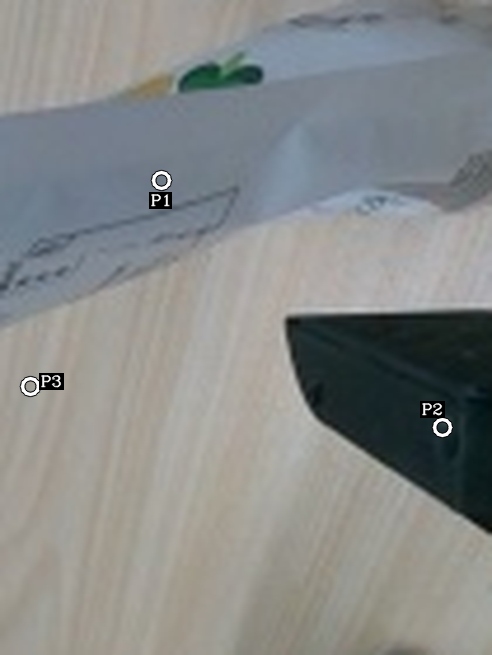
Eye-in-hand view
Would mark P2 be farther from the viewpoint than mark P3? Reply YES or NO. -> NO
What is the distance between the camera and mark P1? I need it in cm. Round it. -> About 10 cm
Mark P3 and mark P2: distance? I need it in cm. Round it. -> About 27 cm
